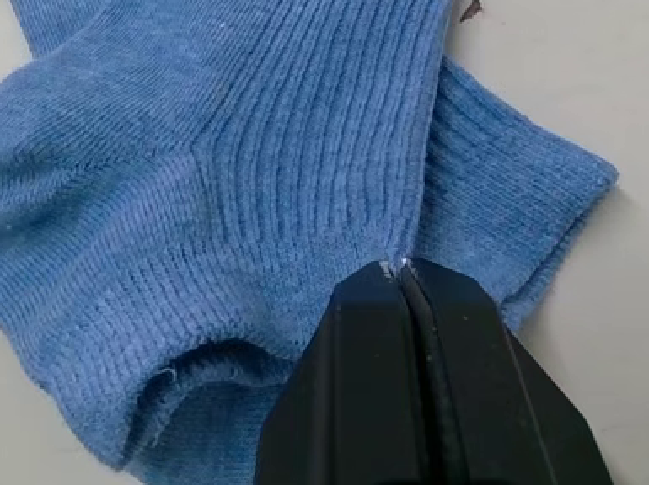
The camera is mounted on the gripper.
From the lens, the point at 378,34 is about 121 mm away.
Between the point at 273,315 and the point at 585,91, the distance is 70 mm.
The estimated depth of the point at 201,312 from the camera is 92 mm.
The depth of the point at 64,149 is 118 mm.
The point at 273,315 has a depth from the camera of 101 mm.
